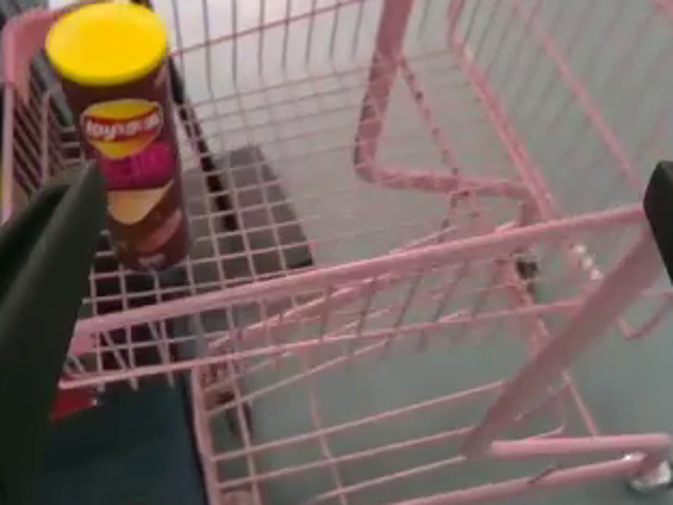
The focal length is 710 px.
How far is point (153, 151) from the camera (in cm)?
45.9
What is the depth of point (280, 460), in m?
1.006
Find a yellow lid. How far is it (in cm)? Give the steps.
Pixel: (108, 39)
Edge pixels: (46, 44), (166, 44)
Size in the image = 166 − 46 = 120 px
Actual size ≈ 6.9 cm
Depth = focal length × actual size / size in the image = 710 × 6.9 / 120 = 40.8 cm
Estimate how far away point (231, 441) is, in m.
1.021
